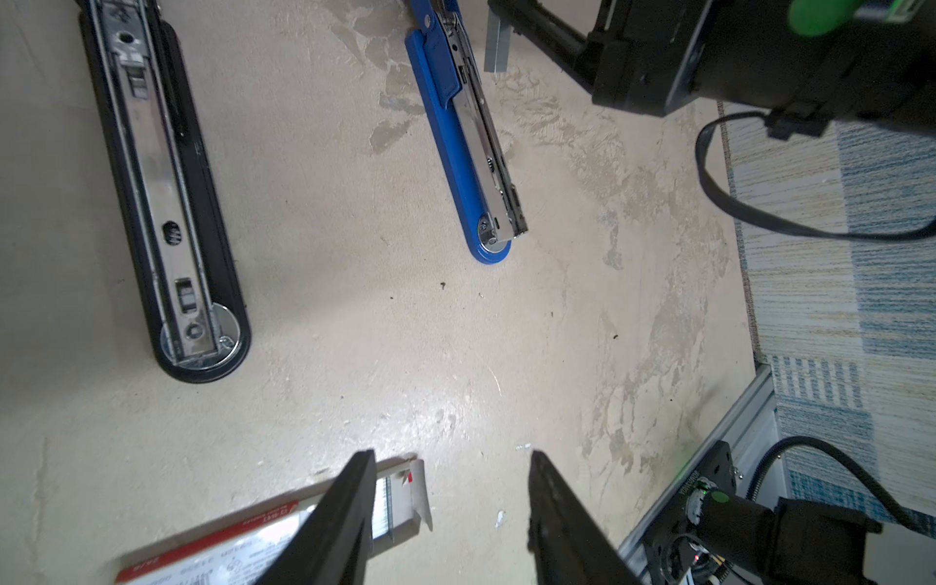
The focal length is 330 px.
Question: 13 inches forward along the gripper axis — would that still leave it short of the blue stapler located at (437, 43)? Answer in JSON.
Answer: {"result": false}

